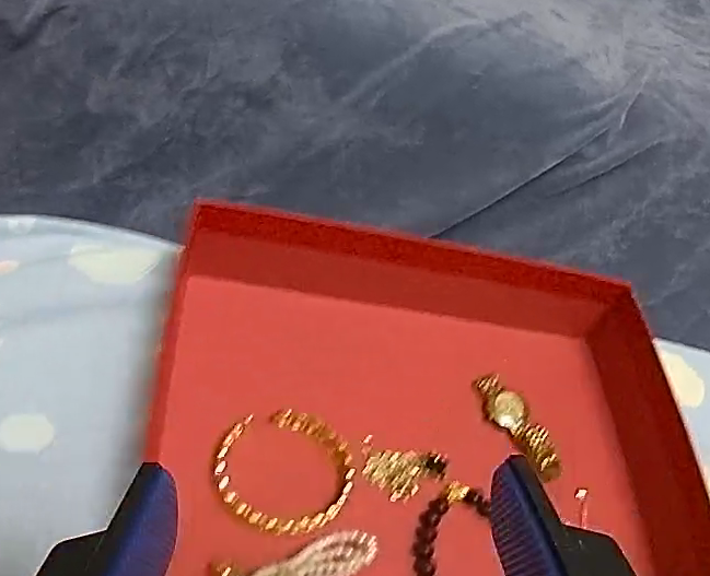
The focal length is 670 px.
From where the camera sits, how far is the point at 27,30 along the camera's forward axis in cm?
63.3

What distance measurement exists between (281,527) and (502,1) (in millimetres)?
729

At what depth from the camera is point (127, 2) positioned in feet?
2.082

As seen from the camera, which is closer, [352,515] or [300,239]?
[352,515]

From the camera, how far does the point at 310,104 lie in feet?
2.335

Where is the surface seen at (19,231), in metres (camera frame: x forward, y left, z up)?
(0.314, 0.170, 0.030)

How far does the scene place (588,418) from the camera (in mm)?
344

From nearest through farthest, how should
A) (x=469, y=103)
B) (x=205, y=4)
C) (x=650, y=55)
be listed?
(x=205, y=4) → (x=469, y=103) → (x=650, y=55)

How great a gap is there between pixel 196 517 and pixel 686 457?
0.220 meters

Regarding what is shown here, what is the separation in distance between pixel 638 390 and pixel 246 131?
0.519 meters

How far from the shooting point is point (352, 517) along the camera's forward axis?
0.269m

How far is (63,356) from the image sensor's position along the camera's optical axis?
27.9 centimetres

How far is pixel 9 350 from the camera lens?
27.1 cm

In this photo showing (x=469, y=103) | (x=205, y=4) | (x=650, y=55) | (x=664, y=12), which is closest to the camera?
(x=205, y=4)

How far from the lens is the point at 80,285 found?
30.7 centimetres

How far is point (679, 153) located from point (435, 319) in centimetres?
59.4

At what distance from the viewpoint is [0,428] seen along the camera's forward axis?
0.803 ft

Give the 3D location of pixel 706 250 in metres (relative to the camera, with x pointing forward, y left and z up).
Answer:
(0.844, -0.482, 0.054)

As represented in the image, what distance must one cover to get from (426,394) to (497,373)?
0.154 feet

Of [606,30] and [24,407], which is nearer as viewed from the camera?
[24,407]

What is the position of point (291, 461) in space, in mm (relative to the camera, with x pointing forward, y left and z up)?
(279, 27, -73)

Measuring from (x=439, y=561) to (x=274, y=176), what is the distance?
55.0 cm

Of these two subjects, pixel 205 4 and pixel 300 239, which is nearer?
pixel 300 239
